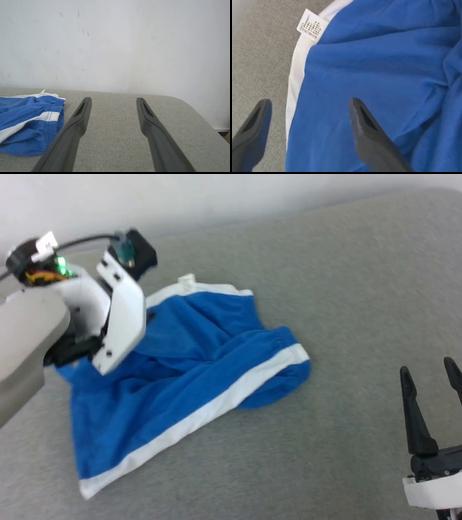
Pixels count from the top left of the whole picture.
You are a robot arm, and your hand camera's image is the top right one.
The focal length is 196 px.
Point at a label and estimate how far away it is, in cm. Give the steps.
Position in the image: (312, 25)
Endpoints: (306, 34), (317, 15)
Span in the image = √((317 − 306)² + (34 − 15)²) = 22 px
True span ≈ 2.3 cm
Distance from the camera = focal length × true span / span in the image = 196 × 2.3 / 22 = 20.5 cm
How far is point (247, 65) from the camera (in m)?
0.252
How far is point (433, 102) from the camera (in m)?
0.159
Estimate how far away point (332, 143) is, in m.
0.182
